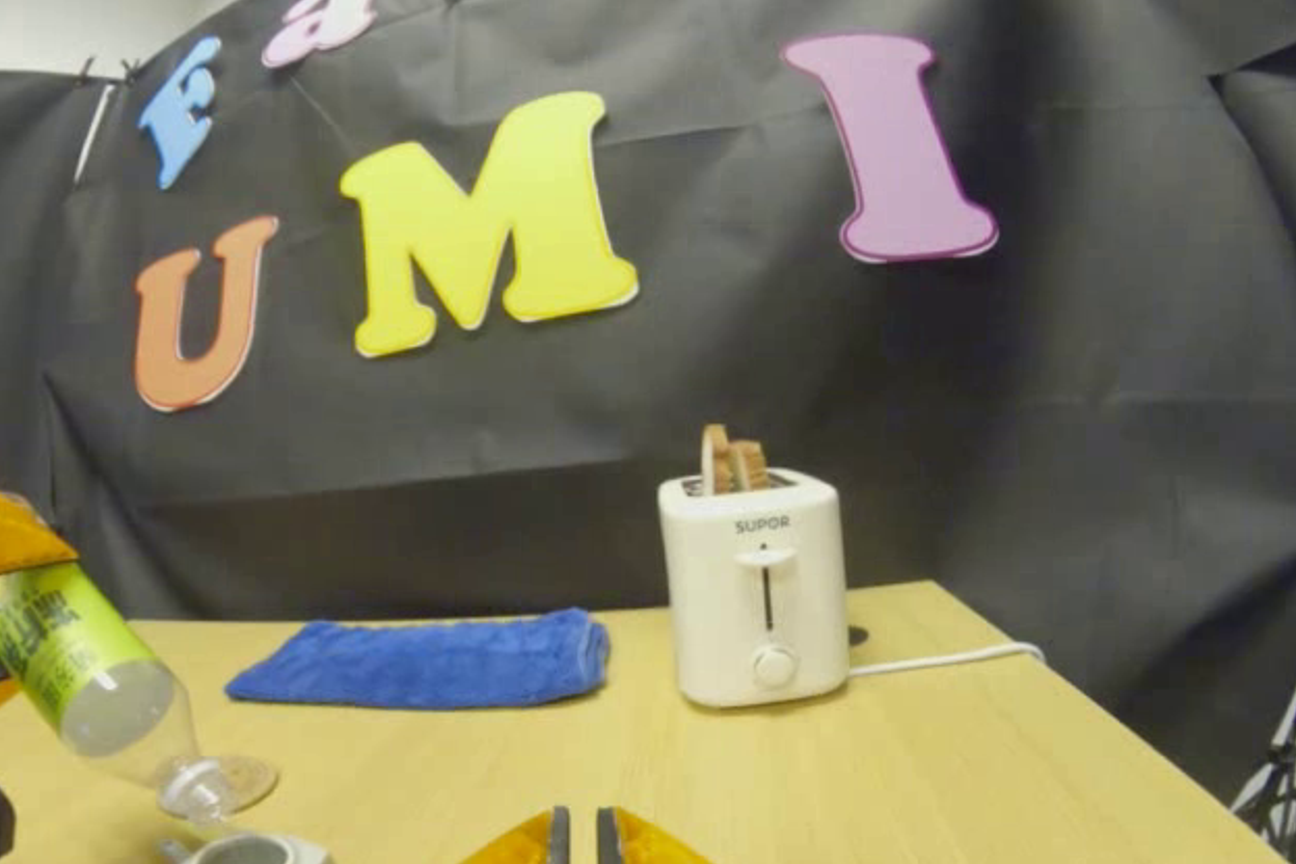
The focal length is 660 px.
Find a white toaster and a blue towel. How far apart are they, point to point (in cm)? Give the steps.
White toaster: at (748, 541), depth ≈ 41.8 cm
Blue towel: at (472, 665), depth ≈ 55.3 cm
Gap in the image plane ≈ 24.1 cm
Depth gap = 55.3 − 41.8 = 13.5 cm
Distance = √(gap in the image plane² + depth gap²) = √(24.1² + 13.5²) = 27.6 cm
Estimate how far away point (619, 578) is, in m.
0.713
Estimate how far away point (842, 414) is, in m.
0.603
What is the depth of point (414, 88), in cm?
69.0
